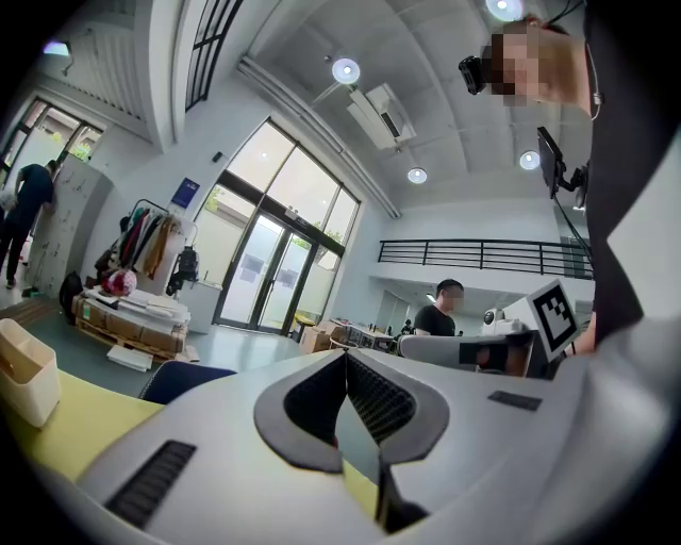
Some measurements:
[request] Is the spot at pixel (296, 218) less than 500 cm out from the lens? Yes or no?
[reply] yes
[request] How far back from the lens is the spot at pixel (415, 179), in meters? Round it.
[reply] 3.89 m
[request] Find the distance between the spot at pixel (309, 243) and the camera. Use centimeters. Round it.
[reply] 388 cm
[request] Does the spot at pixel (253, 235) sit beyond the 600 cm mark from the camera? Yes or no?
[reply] no
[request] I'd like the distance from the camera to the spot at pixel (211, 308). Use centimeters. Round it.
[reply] 207 cm
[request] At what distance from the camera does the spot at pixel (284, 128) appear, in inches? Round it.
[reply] 115 in
